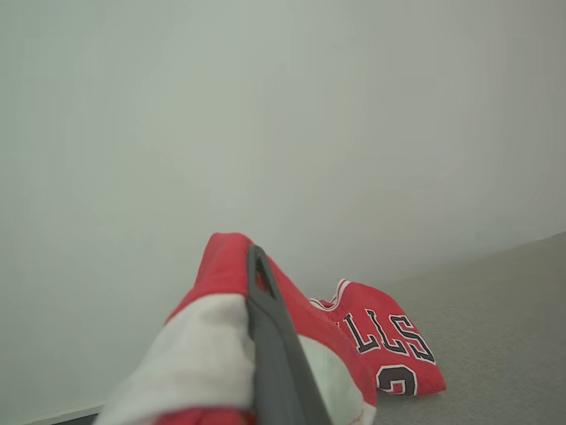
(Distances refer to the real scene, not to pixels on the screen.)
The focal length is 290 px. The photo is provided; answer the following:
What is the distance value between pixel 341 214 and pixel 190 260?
1.337 feet

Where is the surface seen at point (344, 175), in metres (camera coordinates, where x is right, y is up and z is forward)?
(0.153, 0.092, 0.762)

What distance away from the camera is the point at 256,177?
2.291ft

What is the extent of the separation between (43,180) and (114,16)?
14.62 inches

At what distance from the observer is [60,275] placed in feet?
1.955

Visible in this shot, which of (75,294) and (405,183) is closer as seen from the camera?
(75,294)

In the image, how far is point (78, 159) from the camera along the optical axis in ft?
1.895

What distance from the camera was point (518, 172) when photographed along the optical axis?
0.910 meters

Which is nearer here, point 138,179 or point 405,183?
point 138,179

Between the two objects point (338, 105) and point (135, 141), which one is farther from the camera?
point (338, 105)

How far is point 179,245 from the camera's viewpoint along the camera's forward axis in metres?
0.669

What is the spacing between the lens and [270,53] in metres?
0.660

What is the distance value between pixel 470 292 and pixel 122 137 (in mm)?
715

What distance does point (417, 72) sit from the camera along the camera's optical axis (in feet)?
2.496

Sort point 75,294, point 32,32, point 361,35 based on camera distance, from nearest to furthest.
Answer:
point 32,32, point 75,294, point 361,35

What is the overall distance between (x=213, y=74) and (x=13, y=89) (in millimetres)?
406

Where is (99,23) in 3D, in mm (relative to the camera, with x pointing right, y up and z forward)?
(-368, 382, 552)

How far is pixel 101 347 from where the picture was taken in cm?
64.7

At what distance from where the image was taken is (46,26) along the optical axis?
0.524 m

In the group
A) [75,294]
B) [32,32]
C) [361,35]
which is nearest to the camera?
[32,32]

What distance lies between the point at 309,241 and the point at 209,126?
380 millimetres

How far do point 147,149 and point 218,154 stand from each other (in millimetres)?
158

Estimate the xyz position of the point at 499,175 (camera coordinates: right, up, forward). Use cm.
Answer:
(61.5, 10.5, 89.2)
